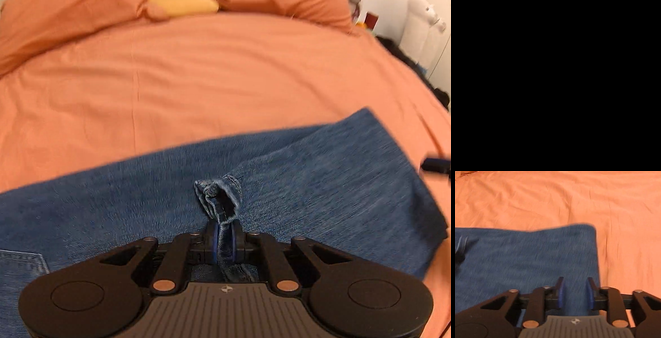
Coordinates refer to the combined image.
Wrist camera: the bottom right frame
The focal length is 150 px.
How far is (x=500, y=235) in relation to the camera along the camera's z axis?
0.301 metres

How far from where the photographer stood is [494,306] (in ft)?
0.249

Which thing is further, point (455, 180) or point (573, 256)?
point (455, 180)

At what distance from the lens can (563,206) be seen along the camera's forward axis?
0.355 m

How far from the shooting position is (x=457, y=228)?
1.125 ft

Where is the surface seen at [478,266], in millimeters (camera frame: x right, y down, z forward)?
(-155, 25, 260)

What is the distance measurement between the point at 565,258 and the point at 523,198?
267mm

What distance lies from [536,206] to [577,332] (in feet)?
1.178

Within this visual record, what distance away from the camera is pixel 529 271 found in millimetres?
235

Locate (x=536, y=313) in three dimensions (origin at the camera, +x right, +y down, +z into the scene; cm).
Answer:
(-1.1, 2.9, 6.8)

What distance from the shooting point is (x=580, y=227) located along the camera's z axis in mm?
274

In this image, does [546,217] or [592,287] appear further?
[546,217]

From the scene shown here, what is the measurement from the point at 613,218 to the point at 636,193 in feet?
0.500

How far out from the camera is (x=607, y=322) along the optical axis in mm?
62

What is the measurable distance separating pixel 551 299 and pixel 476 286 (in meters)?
0.203

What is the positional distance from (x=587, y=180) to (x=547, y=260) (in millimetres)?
332

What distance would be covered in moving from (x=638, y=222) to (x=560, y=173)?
0.354 m

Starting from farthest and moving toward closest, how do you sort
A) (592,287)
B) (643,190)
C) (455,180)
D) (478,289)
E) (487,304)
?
(455,180) → (643,190) → (478,289) → (592,287) → (487,304)

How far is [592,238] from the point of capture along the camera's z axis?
25.4cm

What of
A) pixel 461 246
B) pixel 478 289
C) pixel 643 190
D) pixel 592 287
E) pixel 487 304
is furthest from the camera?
pixel 643 190

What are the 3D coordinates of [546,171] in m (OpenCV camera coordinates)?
(-0.056, -0.336, 0.537)

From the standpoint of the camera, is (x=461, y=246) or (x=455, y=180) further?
(x=455, y=180)

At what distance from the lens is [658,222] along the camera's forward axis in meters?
0.278
